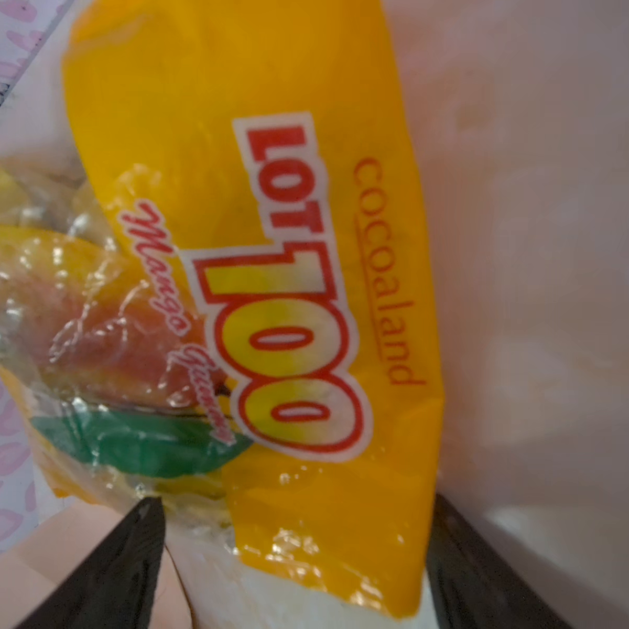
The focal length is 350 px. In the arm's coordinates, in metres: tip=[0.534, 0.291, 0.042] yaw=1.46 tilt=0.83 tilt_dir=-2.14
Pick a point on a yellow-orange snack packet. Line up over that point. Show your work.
Yellow-orange snack packet: pixel (196, 293)
Going straight down, the gripper lands at: (286, 516)
Offset right in the picture ≈ -0.003 m
Offset up in the picture ≈ 0.057 m
Picture right, in the arm's axes = (cos(yaw), sin(yaw)) = (cos(1.46), sin(1.46)) = (0.111, 0.994)
Picture up, in the arm's axes = (-sin(yaw), cos(yaw)) = (-0.994, 0.111)
Move = offset right × picture right + offset up × picture up = -0.003 × (0.111, 0.994) + 0.057 × (-0.994, 0.111) = (-0.057, 0.003) m
Goal = tip + move = (0.534, 0.291) + (-0.057, 0.003) = (0.477, 0.294) m
Distance to move = √((-0.057)² + 0.003²) = 0.057 m
Lined up before the move (within 0.02 m)? 0.057 ≥ 0.02, so no
